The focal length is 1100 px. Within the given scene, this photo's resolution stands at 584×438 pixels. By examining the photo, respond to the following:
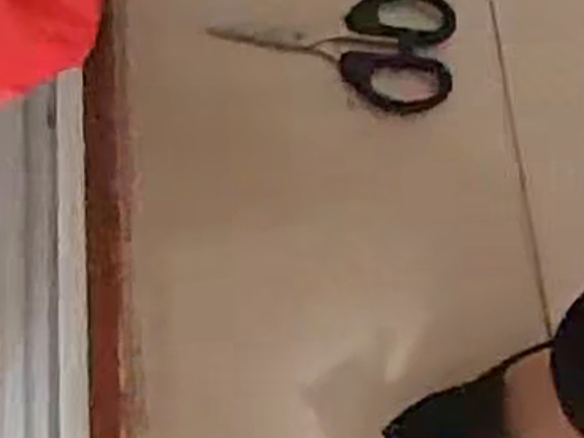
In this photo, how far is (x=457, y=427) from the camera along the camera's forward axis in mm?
438

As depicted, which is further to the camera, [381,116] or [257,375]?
[381,116]

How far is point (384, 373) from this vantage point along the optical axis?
0.480 m

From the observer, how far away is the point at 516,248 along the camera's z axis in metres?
0.510

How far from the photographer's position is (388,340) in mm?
488

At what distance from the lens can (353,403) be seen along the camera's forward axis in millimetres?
472

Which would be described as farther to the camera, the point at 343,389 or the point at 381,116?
the point at 381,116

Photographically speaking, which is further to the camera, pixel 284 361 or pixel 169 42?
pixel 169 42

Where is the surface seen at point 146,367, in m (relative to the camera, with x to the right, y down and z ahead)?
(-0.062, 0.064, 0.470)

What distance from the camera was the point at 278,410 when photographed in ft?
1.537

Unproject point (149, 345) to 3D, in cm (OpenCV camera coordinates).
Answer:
(-6.1, 5.5, 47.5)

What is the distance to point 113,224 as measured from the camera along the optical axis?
0.494 m

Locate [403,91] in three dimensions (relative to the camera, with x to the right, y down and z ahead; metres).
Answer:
(0.054, -0.062, 0.534)

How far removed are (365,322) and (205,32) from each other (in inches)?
6.42

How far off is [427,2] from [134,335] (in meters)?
0.221

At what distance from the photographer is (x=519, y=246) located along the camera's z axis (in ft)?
1.674

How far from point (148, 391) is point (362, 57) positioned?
19.3cm

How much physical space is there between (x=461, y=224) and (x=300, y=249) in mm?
76

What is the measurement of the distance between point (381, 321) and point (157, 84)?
0.153 m

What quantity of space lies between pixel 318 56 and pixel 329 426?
0.598 feet

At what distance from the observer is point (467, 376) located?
0.481 meters
